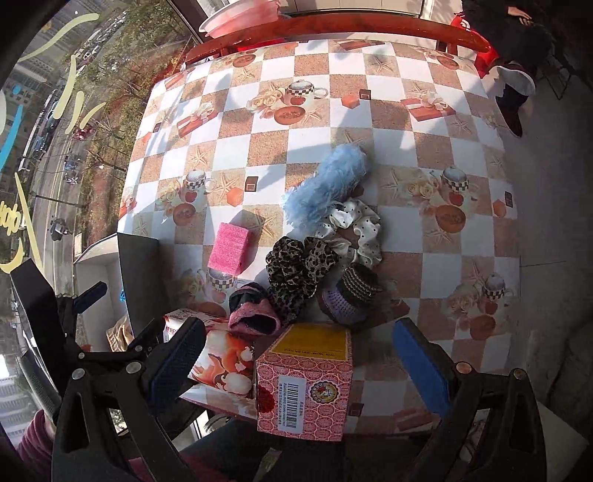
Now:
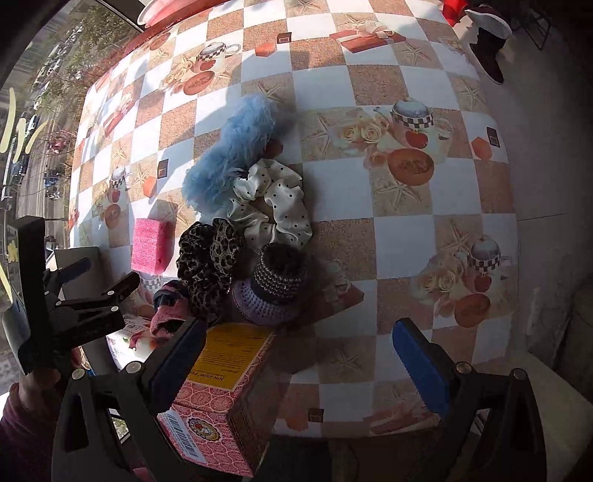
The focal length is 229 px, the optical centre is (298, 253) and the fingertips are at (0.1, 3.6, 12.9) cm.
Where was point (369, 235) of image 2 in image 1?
[418, 265]
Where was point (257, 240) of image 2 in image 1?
[343, 259]
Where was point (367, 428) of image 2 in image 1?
[394, 423]
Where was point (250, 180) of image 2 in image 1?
[348, 213]
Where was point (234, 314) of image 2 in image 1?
[308, 316]
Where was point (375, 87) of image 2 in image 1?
[432, 154]
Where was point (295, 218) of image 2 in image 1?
[373, 246]
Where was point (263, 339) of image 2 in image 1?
[343, 334]
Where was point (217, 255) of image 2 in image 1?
[313, 266]
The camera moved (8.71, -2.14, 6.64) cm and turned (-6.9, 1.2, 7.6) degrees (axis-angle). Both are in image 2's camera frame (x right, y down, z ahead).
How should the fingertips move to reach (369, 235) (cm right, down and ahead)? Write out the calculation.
Match in image 1: (418, 265)
Lens distortion: too large to triangulate
Depth by eye ≈ 22.0 cm
Right of the camera ≈ 7.0 cm
Down from the camera ≈ -1.8 cm
From the fingertips = (right, down, depth) - fingertips = (7.0, -1.8, 22.0) - (0.1, 3.6, 12.9) = (6.9, -5.4, 9.1) cm
If I closed now, would that point be between the fingertips? no
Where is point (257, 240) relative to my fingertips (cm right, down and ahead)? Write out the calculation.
Match in image 1: (343, 259)
Lens distortion: small
Without the rotation = (343, 259) rotated by (6.9, -1.2, -7.6) degrees = (337, 226)
Parallax in x = 337 - 257 = 80 px
Pixels from centre = 337 - 298 = 39 px
Depth = (focal length × move right - pixels from centre × move ahead) / parallax = (229 × 8.71 - 39 × 6.64) / 80 = (1994.59 - 258.96) / 80 = 1735.63 / 80 = 21.7 cm
Right of the camera = (x - centre x) × depth / focal length = (257 - 298) × 21.7 / 229 = -3.9 cm
Down from the camera = (y - centre y) × depth / focal length = (240 - 253) × 21.7 / 229 = -1.2 cm
From the fingertips = (right, down, depth) - fingertips = (-3.9, -1.2, 21.7) - (0.1, 3.6, 12.9) = (-4.0, -4.8, 8.8) cm
If I closed now, would that point be between the fingertips? no
